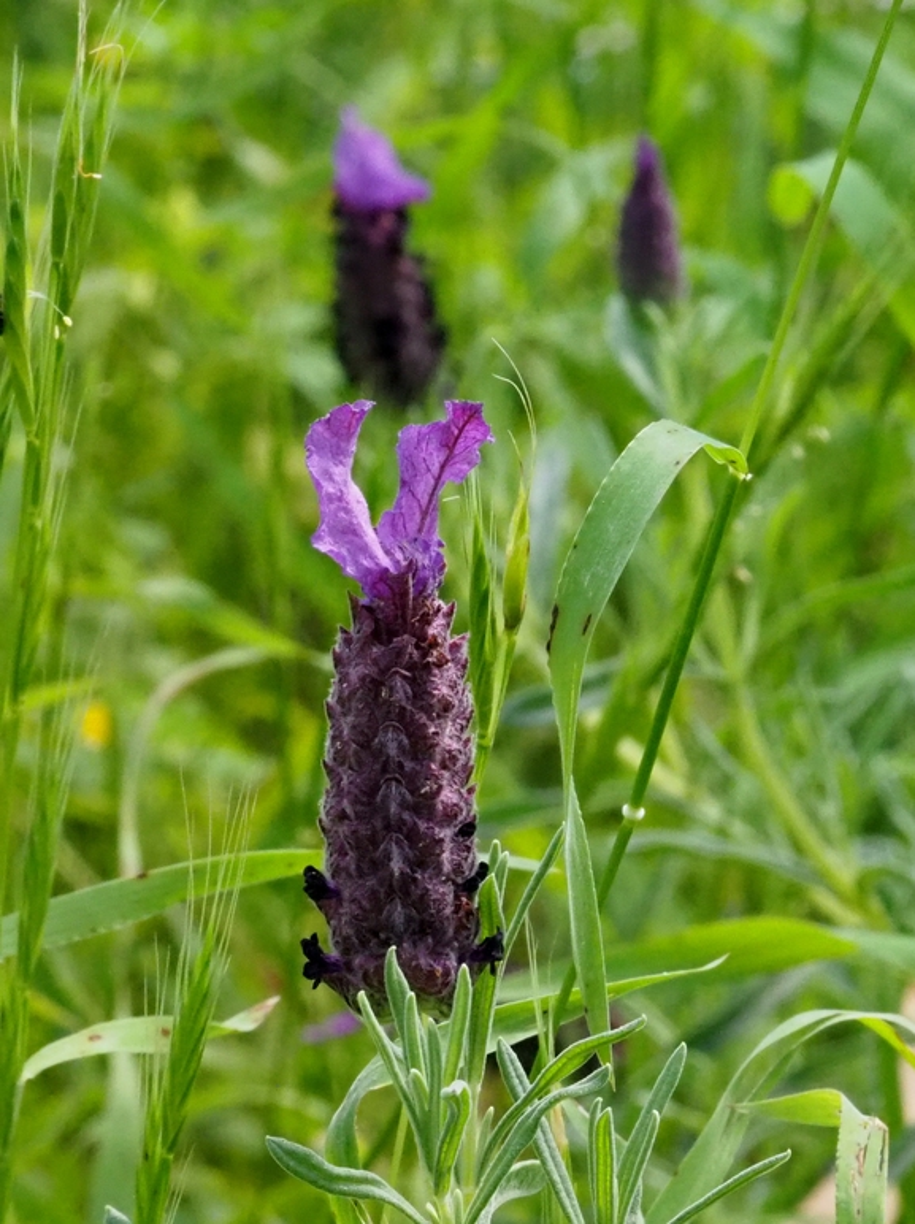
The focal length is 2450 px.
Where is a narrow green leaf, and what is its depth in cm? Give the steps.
Pixel: (133, 1036)
Endpoints: (22, 1067), (273, 1007)
Size in the image = √((273 - 22)² + (1067 - 1007)²) = 258 px
Real size ≈ 2.6 cm
Depth = focal length · real size / size in the image = 2450 · 2.6 / 258 = 24.7 cm
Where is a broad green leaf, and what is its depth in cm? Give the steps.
Pixel: (576, 639)
Endpoints: (590, 1025), (643, 430)
Size in the image = √((643 - 590)² + (1025 - 430)²) = 597 px
Real size ≈ 5.4 cm
Depth = focal length · real size / size in the image = 2450 · 5.4 / 597 = 22.2 cm
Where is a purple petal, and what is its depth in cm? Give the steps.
Pixel: (343, 497)
Endpoints: (329, 413), (367, 592)
Size in the image = √((367 - 329)² + (592 - 413)²) = 183 px
Real size ≈ 1.6 cm
Depth = focal length · real size / size in the image = 2450 · 1.6 / 183 = 21.4 cm
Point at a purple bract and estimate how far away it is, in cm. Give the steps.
Pixel: (413, 498)
Endpoints: (348, 576), (449, 400)
Size in the image = √((449 - 348)² + (576 - 400)²) = 203 px
Real size ≈ 1.8 cm
Depth = focal length · real size / size in the image = 2450 · 1.8 / 203 = 21.7 cm
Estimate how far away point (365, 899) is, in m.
0.219
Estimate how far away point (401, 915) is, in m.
0.218
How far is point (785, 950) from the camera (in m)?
0.276
